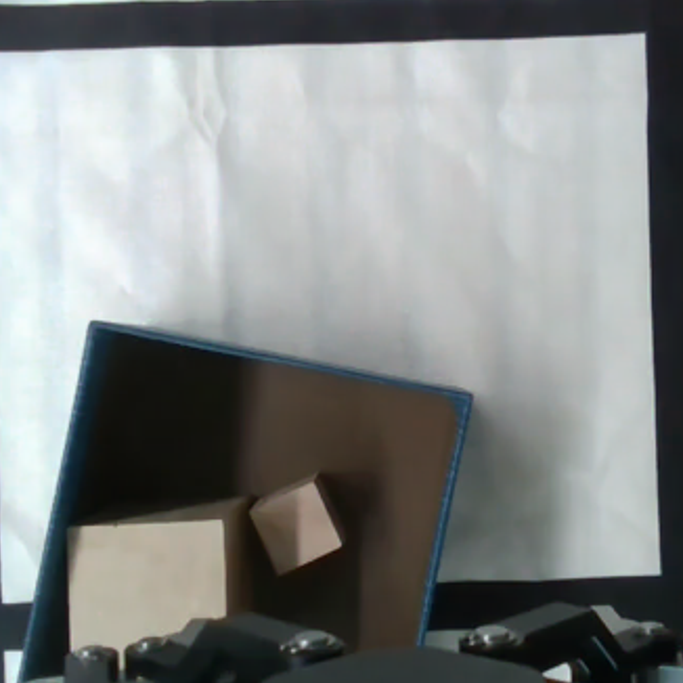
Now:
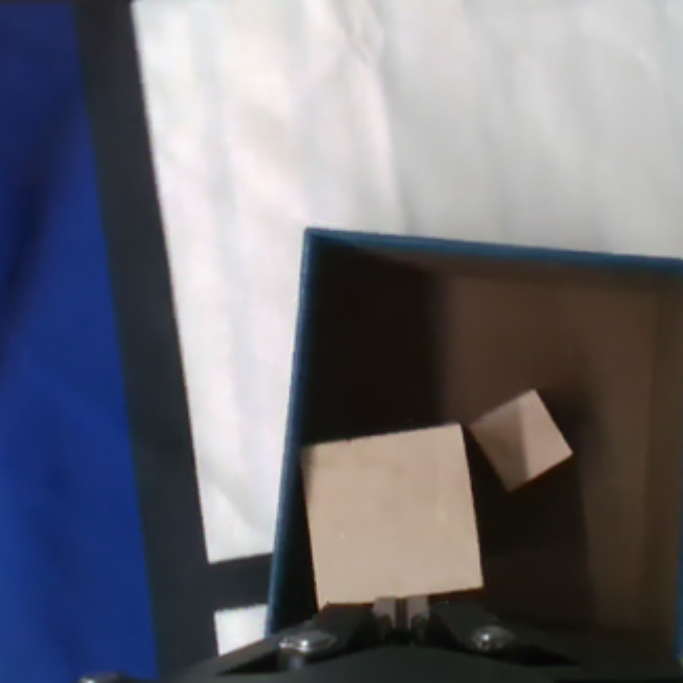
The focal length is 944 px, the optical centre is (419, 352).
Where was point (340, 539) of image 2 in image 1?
[98, 613]
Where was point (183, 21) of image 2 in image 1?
[31, 78]
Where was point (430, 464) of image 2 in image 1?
[188, 554]
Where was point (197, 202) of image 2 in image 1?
[27, 256]
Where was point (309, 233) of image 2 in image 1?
[94, 327]
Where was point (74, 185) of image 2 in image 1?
out of view
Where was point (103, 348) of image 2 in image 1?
out of view
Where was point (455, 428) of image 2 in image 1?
[220, 520]
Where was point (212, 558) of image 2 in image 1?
[6, 600]
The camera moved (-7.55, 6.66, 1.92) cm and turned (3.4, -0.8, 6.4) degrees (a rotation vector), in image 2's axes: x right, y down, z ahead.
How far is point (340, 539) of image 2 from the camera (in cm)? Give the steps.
In image 1: (98, 613)
Lens distortion: small
With the camera's turn undone = (98, 613) rotated by (-3.4, 0.8, -6.4) degrees = (141, 707)
Parallax in x = 141 − 340 = -199 px
Pixels from centre = 141 − 419 = -278 px
Depth = (focal length × move right − pixels from centre × move ahead) / parallax = (944 × (-7.55) − (-278) × 1.92) / (-199) = (-7127.2 − (-533.76)) / (-199) = -6593.44 / (-199) = 33.1 cm
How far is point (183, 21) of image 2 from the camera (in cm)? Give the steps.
In image 1: (31, 78)
Lens distortion: small
With the camera's turn undone = (31, 78) rotated by (-3.4, 0.8, -6.4) degrees = (27, 182)
Parallax in y = 182 − 21 = 161 px
Pixels from centre = 182 − 352 = -170 px
Depth = (focal length × move down − pixels from centre × move ahead) / parallax = (944 × 6.66 − (-170) × 1.92) / 161 = (6287.04 − (-326.4)) / 161 = 6613.44 / 161 = 41.1 cm
